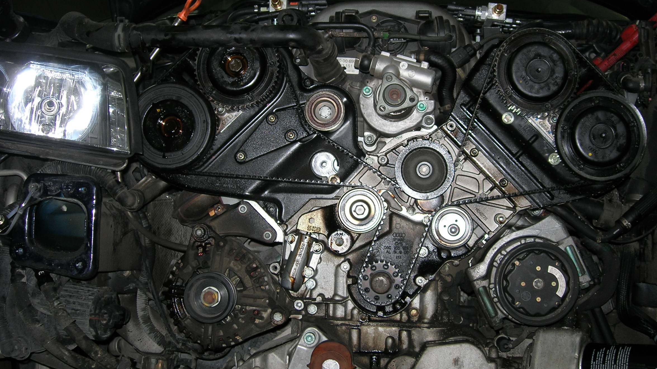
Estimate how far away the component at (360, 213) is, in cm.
123.2
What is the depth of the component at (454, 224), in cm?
123.5
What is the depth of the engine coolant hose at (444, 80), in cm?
127.0
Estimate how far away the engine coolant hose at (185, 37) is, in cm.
119.0
